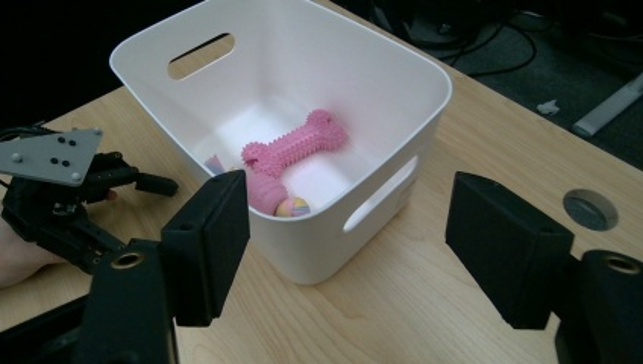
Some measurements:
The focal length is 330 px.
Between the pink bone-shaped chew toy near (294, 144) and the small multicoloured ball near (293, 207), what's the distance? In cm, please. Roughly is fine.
8 centimeters
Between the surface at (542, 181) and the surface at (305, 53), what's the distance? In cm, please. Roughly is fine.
30 centimeters
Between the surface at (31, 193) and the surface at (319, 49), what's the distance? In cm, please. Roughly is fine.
28 centimeters
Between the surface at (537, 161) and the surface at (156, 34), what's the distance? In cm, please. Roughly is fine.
42 centimeters
